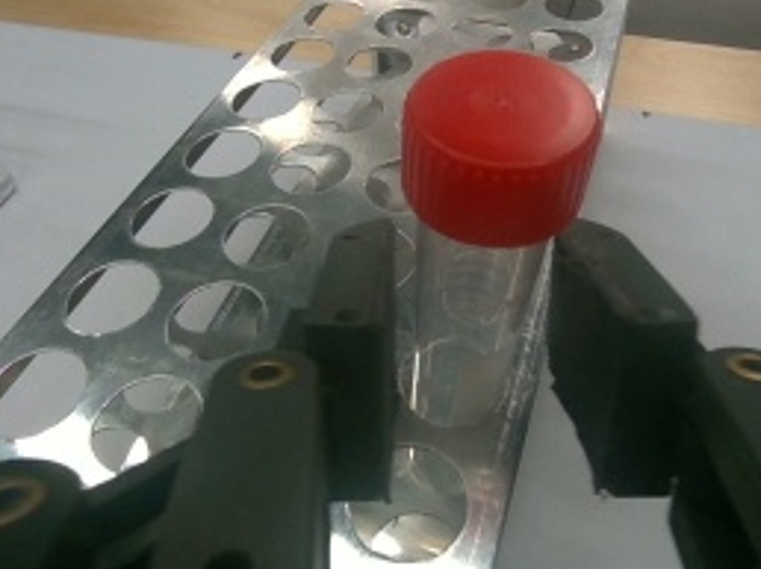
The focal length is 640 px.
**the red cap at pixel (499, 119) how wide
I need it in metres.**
0.019 m

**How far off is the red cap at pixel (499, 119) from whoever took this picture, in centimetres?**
6.1 cm

